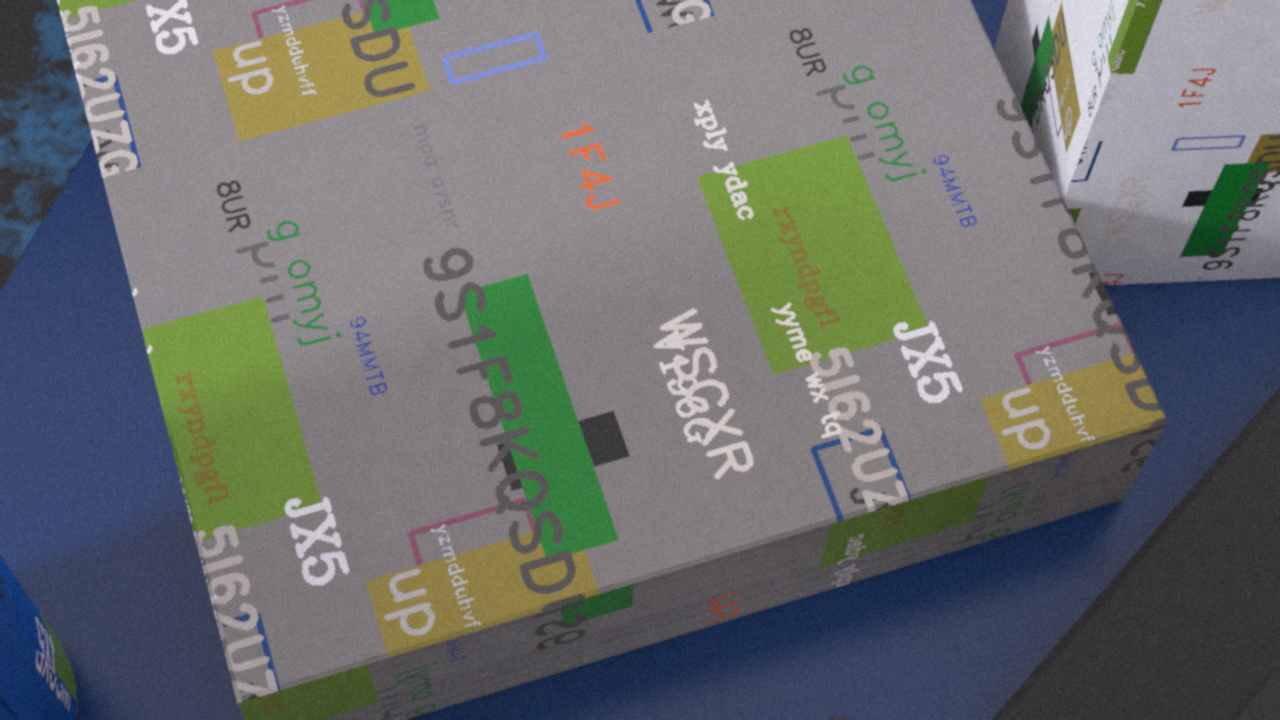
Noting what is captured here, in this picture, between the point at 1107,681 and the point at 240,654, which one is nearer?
the point at 240,654

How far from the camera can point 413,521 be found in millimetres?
428

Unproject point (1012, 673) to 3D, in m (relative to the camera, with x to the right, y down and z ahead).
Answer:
(0.077, 0.065, 0.461)

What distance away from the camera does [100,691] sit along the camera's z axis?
0.456 m

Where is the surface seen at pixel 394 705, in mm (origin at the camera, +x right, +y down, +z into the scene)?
(-49, 69, 443)

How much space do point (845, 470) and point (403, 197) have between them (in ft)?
0.352

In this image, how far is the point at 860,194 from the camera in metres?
0.461

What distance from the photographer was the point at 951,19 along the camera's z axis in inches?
18.92

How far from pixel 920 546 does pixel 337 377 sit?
0.408 ft

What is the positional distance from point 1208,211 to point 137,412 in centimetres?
23.3

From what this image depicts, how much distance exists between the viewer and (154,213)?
17.98 inches

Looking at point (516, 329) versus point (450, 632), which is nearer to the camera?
point (450, 632)

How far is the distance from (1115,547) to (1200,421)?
36 mm

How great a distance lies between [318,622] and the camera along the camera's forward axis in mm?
419

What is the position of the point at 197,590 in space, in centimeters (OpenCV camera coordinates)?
(-9.2, 4.8, 46.6)

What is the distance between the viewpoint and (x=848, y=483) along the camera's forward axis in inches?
17.05

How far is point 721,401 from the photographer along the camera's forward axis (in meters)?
0.440

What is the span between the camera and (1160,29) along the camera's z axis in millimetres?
408

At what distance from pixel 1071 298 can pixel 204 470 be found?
0.176 m

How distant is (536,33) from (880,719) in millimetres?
161
